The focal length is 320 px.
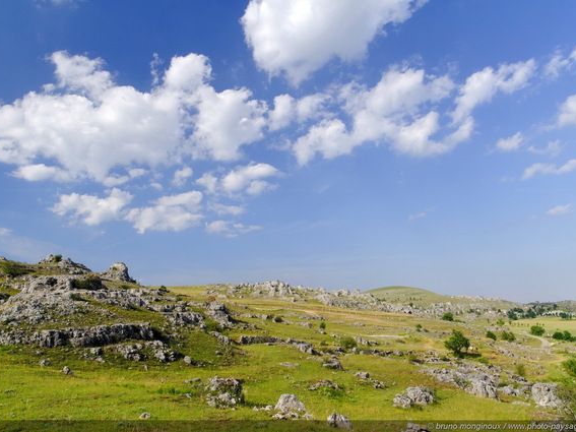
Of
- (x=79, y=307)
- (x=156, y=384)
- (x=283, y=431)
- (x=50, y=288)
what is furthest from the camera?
(x=50, y=288)

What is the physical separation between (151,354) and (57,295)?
31857 mm

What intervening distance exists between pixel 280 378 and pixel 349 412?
15.8 meters

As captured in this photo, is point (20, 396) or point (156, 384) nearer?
point (20, 396)

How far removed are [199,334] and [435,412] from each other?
45282 mm

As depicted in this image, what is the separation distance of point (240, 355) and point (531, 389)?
47.4 meters

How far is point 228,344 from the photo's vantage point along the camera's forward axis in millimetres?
64247

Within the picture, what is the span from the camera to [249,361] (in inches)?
2240

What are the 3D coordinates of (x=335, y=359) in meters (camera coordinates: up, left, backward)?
(-28.39, -9.34, -63.60)

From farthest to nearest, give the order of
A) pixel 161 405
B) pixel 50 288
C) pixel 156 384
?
pixel 50 288, pixel 156 384, pixel 161 405

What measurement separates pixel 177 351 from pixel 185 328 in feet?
47.7

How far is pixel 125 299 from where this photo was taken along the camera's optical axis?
257 ft

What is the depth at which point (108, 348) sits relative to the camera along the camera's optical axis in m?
46.7

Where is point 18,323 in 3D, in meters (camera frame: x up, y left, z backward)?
(-16.53, 41.24, -47.99)

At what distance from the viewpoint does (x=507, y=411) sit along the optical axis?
36.4 m

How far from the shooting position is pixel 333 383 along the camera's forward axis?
142ft

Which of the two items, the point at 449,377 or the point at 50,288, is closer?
the point at 449,377

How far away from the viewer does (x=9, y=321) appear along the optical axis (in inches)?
1894

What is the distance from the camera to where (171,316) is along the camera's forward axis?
73.7 metres

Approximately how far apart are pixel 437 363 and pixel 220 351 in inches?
1984

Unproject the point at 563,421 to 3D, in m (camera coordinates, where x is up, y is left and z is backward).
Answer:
(-20.02, -26.76, -31.88)

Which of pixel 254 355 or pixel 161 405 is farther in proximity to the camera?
pixel 254 355

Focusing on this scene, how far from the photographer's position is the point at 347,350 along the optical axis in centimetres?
8005
